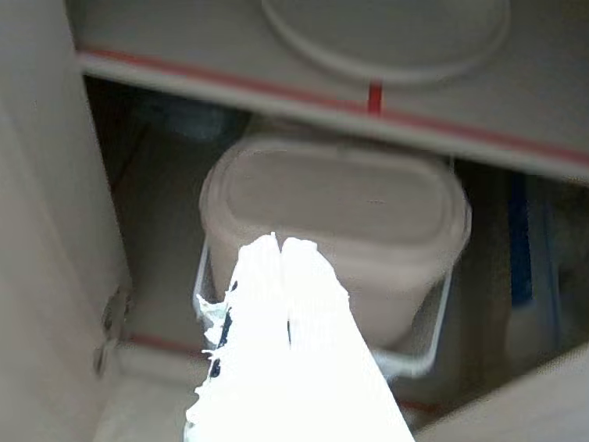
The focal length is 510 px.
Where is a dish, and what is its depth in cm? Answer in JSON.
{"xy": [385, 39], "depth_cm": 38.8}
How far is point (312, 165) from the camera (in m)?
0.47
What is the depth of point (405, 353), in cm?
53.9
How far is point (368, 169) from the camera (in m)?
0.47
